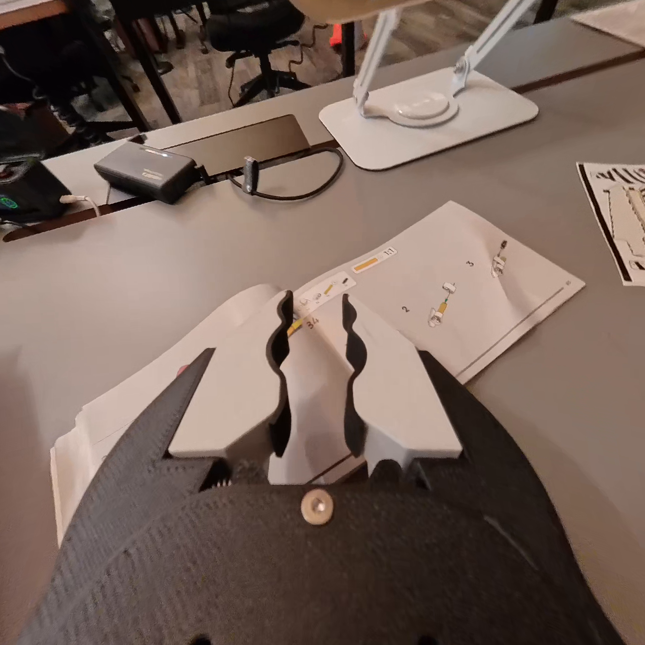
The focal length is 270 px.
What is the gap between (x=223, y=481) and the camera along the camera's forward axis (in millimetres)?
62

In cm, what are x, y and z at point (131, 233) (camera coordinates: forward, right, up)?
(29.2, -20.7, 9.6)

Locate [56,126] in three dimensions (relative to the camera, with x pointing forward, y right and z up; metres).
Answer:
(1.795, -1.761, 1.300)

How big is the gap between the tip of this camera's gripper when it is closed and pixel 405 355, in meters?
0.072

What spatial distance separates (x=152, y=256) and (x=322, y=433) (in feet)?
0.804

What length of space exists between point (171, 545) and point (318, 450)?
0.105 metres

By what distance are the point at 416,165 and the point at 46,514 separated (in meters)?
0.416

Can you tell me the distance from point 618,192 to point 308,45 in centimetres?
319.3

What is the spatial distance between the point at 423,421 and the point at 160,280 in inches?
10.37

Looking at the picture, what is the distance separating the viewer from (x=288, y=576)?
4.2 cm

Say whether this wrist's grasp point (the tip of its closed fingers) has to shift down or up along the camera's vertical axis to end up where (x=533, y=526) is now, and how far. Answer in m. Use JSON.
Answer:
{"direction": "down", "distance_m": 0.053}

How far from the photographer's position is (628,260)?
0.205m

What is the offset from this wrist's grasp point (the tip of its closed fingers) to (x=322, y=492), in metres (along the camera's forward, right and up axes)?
(-0.100, 0.000, -0.048)

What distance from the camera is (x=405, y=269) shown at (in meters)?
0.223

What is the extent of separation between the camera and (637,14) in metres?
0.398

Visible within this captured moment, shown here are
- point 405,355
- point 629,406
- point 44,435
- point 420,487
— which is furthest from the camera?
point 44,435

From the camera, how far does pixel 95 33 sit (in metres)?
1.198

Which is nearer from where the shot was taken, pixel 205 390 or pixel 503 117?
pixel 205 390

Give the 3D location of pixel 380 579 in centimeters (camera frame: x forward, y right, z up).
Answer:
(4.2, 0.9, -4.0)

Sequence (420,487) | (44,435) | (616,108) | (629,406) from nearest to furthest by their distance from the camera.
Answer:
(420,487), (629,406), (44,435), (616,108)

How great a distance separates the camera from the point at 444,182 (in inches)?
10.79

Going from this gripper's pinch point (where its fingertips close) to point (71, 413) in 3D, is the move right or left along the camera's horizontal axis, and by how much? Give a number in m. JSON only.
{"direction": "left", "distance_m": 0.183}

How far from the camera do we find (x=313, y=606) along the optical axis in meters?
0.039

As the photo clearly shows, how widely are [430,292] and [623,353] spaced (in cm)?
12.3

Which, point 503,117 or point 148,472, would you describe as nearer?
point 148,472

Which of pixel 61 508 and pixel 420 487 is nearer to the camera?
pixel 420 487

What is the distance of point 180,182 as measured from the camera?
30.5 cm
